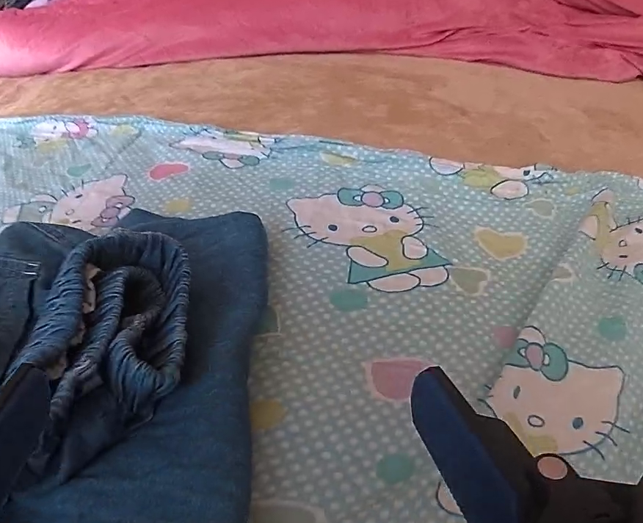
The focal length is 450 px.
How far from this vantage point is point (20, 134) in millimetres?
445

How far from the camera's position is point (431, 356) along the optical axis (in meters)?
0.24

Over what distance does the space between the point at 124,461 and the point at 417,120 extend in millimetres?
412

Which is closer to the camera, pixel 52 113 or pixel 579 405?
pixel 579 405

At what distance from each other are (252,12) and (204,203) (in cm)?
43.6

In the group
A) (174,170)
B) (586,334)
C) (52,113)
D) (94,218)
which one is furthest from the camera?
(52,113)

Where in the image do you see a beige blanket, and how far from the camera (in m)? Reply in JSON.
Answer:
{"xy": [308, 93], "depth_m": 0.499}

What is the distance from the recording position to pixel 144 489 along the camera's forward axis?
151 mm

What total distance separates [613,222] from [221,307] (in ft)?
0.99

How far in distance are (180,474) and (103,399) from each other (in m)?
0.04

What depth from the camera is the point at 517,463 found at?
0.07m

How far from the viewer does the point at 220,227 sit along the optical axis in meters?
0.28

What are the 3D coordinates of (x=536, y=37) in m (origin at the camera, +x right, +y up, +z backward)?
(0.396, 0.375, -0.656)

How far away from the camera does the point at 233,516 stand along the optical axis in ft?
0.49

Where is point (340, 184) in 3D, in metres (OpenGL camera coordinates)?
(0.015, 0.060, -0.352)

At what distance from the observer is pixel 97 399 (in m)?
0.15

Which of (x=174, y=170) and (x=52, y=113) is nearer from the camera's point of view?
(x=174, y=170)

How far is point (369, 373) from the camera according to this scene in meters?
0.23
